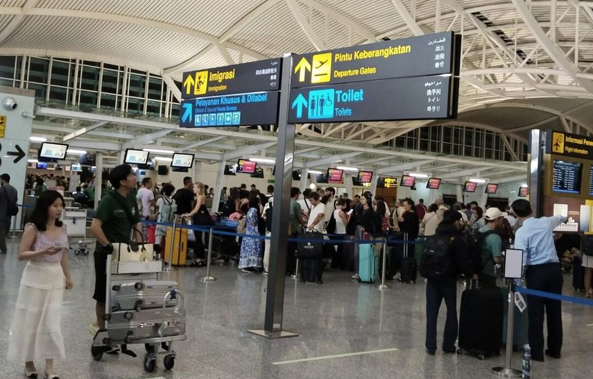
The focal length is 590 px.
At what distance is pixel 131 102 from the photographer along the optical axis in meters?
32.0

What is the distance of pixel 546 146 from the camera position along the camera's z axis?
28.6 ft

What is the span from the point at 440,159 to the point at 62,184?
1833 cm

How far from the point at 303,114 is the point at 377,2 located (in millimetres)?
17922

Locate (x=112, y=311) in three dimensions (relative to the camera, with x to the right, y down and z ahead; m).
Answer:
(-1.49, 1.00, 4.79)

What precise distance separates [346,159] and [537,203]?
20413 mm

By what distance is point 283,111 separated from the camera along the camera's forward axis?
6.72m

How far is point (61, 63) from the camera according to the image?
29.9 m

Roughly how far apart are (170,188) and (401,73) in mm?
7528

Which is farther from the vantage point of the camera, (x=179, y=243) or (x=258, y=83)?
(x=179, y=243)

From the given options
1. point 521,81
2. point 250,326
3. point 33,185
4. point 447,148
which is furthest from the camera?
point 447,148

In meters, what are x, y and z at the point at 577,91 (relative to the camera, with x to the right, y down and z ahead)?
(11.87, -4.15, 24.86)

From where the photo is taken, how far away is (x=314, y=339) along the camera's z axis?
6379 millimetres

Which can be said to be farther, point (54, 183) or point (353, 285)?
point (54, 183)

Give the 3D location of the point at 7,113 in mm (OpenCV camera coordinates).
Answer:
(-6909, -1825, 14134)

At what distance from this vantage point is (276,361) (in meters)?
5.38

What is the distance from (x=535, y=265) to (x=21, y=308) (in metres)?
4.89

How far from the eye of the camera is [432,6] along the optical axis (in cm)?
2262

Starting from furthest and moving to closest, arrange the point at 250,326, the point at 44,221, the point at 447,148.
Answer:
the point at 447,148 → the point at 250,326 → the point at 44,221

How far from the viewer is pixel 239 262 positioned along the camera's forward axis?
1195 centimetres

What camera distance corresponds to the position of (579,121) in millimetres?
43832

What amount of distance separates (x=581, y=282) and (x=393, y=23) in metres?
15.6

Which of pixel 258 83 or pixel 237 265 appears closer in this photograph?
pixel 258 83
